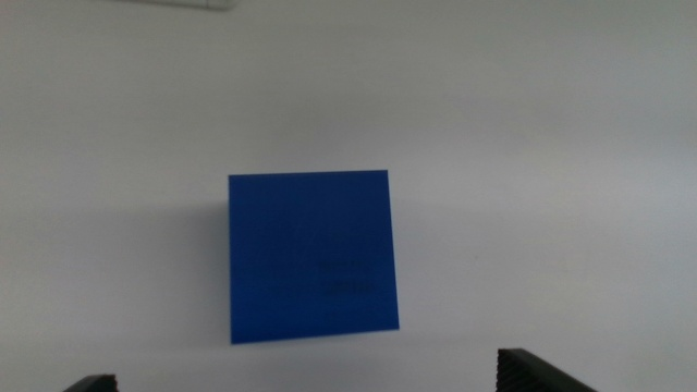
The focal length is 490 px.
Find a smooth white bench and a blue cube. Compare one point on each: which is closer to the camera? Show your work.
Smooth white bench: pixel (545, 130), depth ~ 19.8 cm
Blue cube: pixel (313, 256), depth ~ 14.7 cm
Comparison: 14.7 < 19.8
Answer: blue cube
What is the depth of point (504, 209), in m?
0.196
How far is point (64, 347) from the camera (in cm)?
18.7
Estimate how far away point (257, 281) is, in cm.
14.6
